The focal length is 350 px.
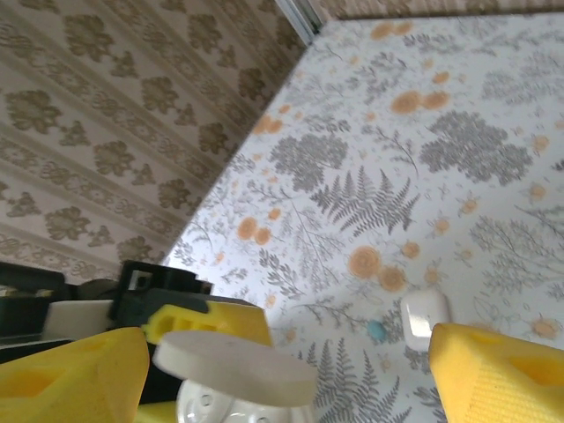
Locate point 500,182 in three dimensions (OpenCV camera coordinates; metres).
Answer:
(0.234, -0.031, 0.368)

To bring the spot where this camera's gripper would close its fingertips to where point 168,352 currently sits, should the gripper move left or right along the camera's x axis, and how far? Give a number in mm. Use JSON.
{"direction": "left", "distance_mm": 40}

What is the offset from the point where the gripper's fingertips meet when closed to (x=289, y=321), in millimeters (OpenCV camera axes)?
(5, 106, 351)

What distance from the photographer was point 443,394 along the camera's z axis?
0.088 metres

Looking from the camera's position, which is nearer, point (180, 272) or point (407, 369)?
point (180, 272)

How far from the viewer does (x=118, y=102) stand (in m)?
0.587

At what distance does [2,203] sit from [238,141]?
0.434 metres

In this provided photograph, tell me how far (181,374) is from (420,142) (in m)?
0.423

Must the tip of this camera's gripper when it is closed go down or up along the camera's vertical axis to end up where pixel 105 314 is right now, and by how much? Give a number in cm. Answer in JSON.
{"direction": "down", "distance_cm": 2.2}

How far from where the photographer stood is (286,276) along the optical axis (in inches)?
18.78

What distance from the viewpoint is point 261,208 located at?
566 millimetres

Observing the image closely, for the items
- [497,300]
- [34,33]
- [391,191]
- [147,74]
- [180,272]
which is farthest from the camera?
[147,74]

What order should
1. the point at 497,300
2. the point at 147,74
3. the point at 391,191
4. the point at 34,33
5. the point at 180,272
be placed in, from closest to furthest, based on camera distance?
the point at 180,272, the point at 497,300, the point at 391,191, the point at 34,33, the point at 147,74

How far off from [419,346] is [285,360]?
0.258m

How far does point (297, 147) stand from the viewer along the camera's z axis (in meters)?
0.580

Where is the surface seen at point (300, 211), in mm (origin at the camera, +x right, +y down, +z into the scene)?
(23, 1, 515)

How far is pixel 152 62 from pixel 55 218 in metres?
0.319

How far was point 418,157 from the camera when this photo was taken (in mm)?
440

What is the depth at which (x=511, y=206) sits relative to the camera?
35.2cm

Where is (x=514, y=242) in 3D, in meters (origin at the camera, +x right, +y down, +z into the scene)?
(0.227, 0.031, 0.337)

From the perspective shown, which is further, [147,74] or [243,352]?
[147,74]

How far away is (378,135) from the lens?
1.615ft

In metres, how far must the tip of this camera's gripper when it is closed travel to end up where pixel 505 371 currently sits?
0.050

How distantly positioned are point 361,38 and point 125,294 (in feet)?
1.956

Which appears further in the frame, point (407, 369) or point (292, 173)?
point (292, 173)

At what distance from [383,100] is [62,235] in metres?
0.590

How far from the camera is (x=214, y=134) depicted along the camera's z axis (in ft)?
2.360
